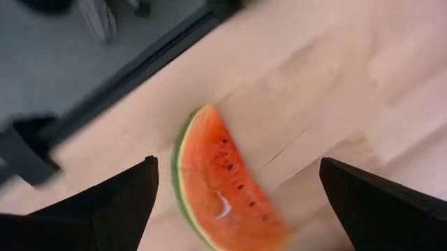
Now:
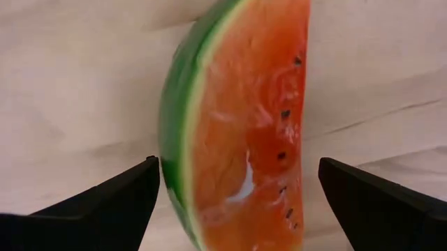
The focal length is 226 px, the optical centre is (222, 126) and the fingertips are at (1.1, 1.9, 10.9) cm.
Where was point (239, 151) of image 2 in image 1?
[213, 193]
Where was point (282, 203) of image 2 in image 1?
[255, 212]
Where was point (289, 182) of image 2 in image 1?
[253, 198]
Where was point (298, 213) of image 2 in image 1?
[272, 215]
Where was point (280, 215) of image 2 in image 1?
[257, 219]
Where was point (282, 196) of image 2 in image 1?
[253, 208]
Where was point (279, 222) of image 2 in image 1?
[258, 223]
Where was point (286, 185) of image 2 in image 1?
[252, 200]
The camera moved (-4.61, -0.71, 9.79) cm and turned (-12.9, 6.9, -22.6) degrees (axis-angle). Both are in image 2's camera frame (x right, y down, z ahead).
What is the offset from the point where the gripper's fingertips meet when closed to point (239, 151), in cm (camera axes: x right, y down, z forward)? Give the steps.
Same point in image 1: (213, 193)
Lens distortion: small
Without the rotation = (213, 193) rotated by (12.9, -6.9, 22.6) degrees = (172, 129)
Shift in x = 172 − 239 = -67 px
Pixels from centre = 172 − 222 = -50 px
Depth = (focal length × move right − pixels from centre × move ahead) ÷ shift = (226 × (-4.61) − (-50) × 9.79) ÷ (-67) = (-1041.86 − (-489.5)) ÷ (-67) = -552.36 ÷ (-67) = 8.2 cm
Right of the camera = (x − centre x) × depth ÷ focal length = (239 − 222) × 8.2 ÷ 226 = 0.6 cm
Down from the camera = (y − centre y) × depth ÷ focal length = (151 − 126) × 8.2 ÷ 226 = 0.9 cm
From the fingertips = (right, down, depth) − fingertips = (0.6, 0.9, 8.2) − (1.1, 1.9, 10.9) = (-0.5, -1.0, -2.7) cm
Between the fingers? no
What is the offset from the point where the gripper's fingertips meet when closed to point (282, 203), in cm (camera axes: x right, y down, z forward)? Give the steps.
Same point in image 1: (255, 212)
Lens distortion: small
Without the rotation = (255, 212) rotated by (12.9, -6.9, 22.6) degrees = (203, 159)
Shift in x = 203 − 282 = -79 px
Pixels from centre = 203 − 222 = -19 px
Depth = (focal length × move right − pixels from centre × move ahead) ÷ shift = (226 × (-4.61) − (-19) × 9.79) ÷ (-79) = (-1041.86 − (-186.01)) ÷ (-79) = -855.85 ÷ (-79) = 10.8 cm
Right of the camera = (x − centre x) × depth ÷ focal length = (282 − 222) × 10.8 ÷ 226 = 2.9 cm
Down from the camera = (y − centre y) × depth ÷ focal length = (203 − 126) × 10.8 ÷ 226 = 3.7 cm
From the fingertips = (right, down, depth) − fingertips = (2.9, 3.7, 10.8) − (1.1, 1.9, 10.9) = (1.8, 1.8, -0.1) cm
Between the fingers? maybe
